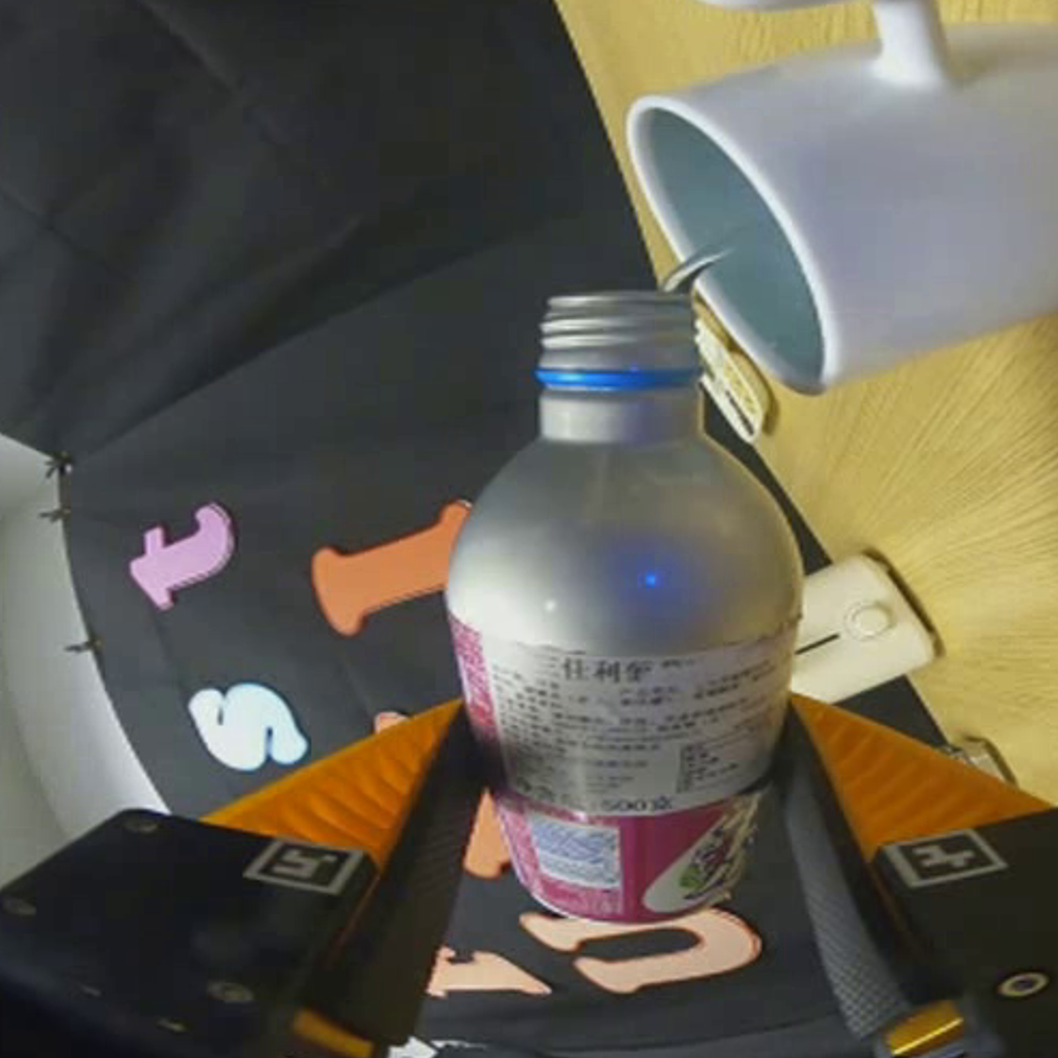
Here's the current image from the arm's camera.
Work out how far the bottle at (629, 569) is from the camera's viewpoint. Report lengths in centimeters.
It's roughly 9.5 cm from the lens.
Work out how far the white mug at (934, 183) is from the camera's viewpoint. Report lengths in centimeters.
It's roughly 8.7 cm from the lens.
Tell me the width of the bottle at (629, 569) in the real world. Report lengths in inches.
It measures about 2.1 in.
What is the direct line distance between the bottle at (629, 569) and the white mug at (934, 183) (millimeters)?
The distance is about 78 mm.
